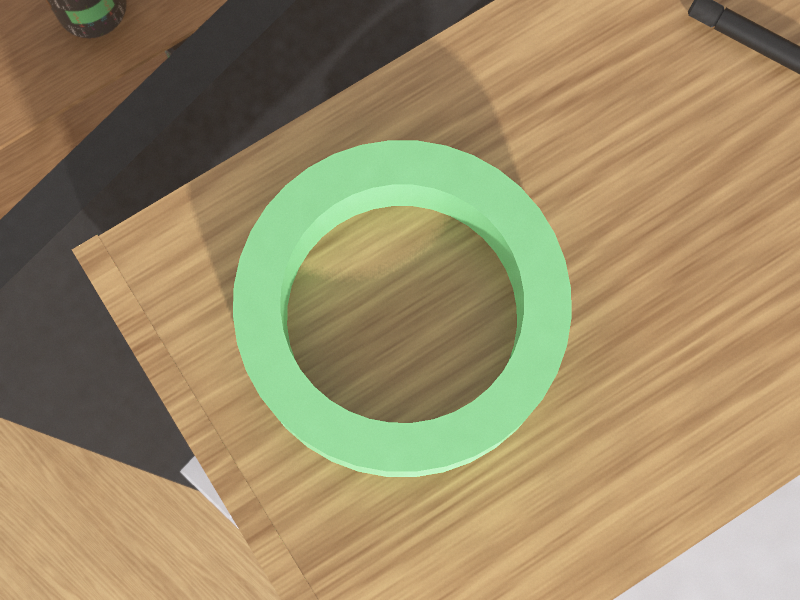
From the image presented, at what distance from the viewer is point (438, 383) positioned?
40.6 centimetres

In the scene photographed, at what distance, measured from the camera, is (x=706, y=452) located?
0.401 metres

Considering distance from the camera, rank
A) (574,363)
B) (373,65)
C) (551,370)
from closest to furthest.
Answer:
(551,370) → (574,363) → (373,65)

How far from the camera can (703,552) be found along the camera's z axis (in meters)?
0.991

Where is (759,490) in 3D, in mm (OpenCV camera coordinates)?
(115, 61, 399)

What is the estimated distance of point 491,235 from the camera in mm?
403

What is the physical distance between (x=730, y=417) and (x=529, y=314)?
0.253 feet

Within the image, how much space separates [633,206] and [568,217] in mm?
22

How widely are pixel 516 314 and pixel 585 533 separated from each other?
74 millimetres

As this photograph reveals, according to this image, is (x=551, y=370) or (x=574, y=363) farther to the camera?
(x=574, y=363)

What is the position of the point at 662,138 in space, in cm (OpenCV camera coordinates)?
(8.9, -5.5, 42.3)

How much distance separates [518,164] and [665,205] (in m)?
0.051

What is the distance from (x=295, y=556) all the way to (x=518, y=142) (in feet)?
0.513

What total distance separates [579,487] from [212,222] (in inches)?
5.87

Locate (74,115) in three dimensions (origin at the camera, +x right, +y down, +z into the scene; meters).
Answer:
(-0.381, -0.216, 1.454)

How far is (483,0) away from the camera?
2.332 feet

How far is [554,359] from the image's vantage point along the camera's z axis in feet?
1.256

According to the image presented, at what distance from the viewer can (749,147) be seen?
42.3cm

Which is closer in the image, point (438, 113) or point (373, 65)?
point (438, 113)

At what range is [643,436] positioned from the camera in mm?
402

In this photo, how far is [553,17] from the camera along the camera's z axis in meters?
0.432

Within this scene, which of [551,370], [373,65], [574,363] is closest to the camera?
[551,370]
